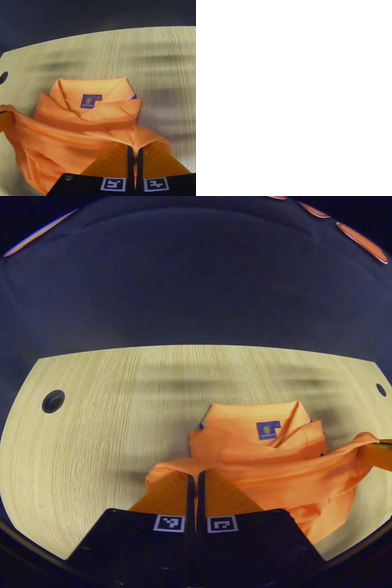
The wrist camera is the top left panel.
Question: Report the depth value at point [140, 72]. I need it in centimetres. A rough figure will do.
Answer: About 25 centimetres from the camera.

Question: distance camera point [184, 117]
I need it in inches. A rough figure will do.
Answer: Estimated at 7 inches.

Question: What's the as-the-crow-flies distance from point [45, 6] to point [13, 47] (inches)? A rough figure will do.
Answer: About 11 inches, straight-line.

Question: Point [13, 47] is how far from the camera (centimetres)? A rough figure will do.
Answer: Close to 46 centimetres.

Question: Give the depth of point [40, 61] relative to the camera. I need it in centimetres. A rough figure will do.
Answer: It's roughly 38 centimetres from the lens.

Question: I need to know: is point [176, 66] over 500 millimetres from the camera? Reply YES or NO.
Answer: NO

